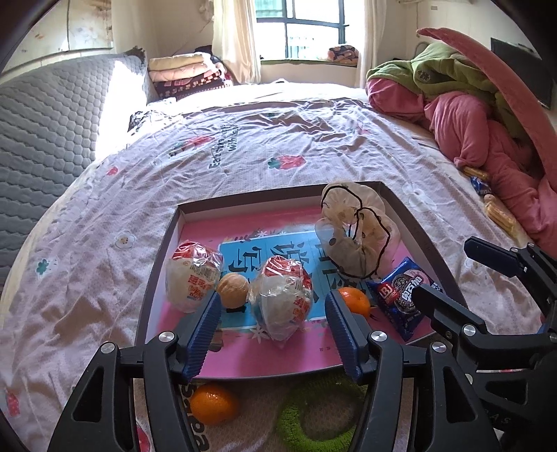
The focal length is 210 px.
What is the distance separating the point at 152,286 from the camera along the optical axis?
0.19 m

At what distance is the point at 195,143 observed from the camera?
0.49 meters

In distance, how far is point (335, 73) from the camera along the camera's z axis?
2.10 metres

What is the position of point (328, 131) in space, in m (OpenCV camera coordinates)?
(0.142, -0.285, 0.508)

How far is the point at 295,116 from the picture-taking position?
22.08 inches

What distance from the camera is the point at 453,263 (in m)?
0.21

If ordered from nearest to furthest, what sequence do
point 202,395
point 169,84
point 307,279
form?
point 202,395, point 307,279, point 169,84

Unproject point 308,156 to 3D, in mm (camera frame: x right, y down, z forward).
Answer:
(69, -169, 415)

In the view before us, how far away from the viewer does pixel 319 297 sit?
0.20 m

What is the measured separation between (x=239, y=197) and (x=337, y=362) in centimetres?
23.3

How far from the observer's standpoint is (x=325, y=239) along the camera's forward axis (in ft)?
0.71

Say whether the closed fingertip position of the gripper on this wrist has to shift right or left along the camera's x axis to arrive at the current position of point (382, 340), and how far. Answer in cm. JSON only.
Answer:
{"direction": "right", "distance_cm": 4.2}

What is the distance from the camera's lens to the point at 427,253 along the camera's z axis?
20.0cm

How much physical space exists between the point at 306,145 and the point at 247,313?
1.266 feet

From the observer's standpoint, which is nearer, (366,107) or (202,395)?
(202,395)

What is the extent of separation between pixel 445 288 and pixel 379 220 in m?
0.10

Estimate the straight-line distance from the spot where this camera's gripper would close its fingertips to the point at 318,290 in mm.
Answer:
87

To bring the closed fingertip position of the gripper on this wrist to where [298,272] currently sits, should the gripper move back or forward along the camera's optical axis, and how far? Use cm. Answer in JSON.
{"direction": "forward", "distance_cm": 3.5}

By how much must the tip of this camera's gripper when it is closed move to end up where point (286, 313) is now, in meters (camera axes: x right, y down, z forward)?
(0.008, 0.019, 0.017)

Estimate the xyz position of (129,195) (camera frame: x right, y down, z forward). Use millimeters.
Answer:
(-287, -86, 347)

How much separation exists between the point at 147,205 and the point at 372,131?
576 mm

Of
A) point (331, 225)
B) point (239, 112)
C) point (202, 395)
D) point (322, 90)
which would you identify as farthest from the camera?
point (322, 90)

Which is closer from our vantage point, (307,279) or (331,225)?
(307,279)

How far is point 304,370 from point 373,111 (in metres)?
0.90

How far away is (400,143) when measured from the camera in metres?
0.45

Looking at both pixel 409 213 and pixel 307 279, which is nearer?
pixel 307 279

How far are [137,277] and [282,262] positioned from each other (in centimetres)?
18.9
